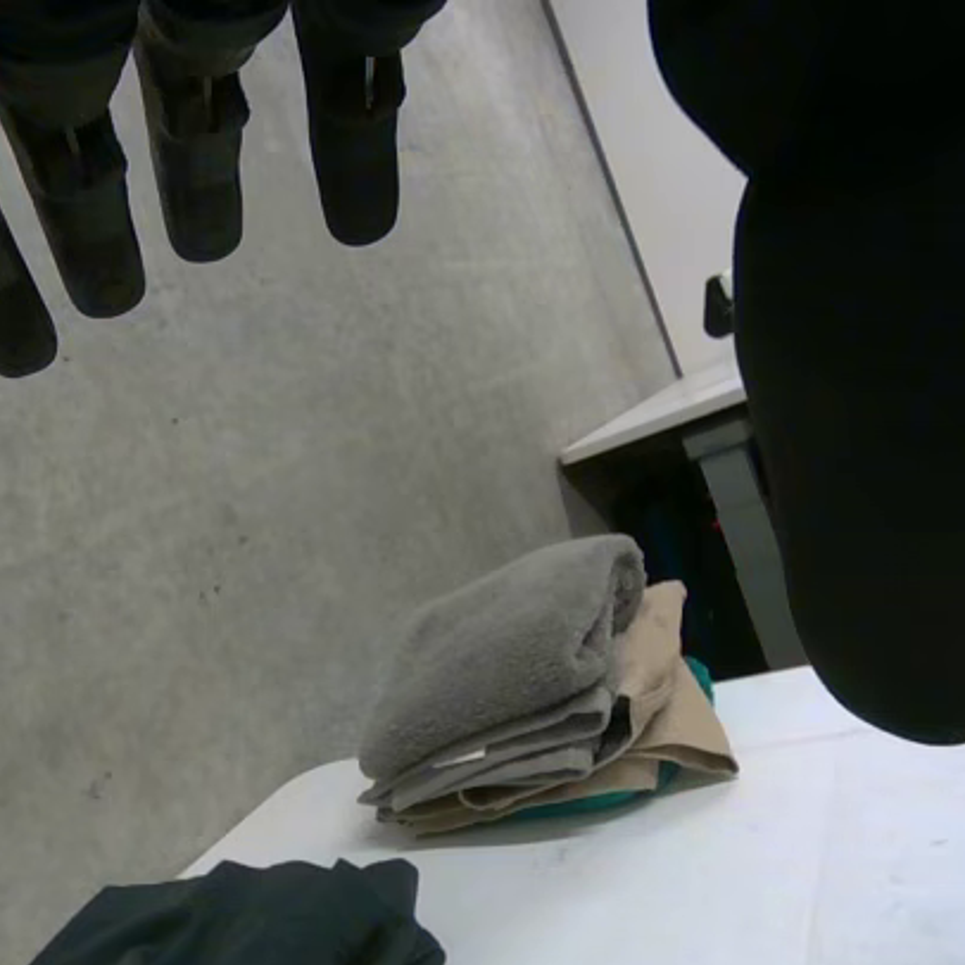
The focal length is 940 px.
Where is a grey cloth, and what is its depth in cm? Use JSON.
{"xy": [516, 642], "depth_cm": 58.5}
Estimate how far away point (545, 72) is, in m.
2.377
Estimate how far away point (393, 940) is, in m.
0.441
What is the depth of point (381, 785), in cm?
65.7
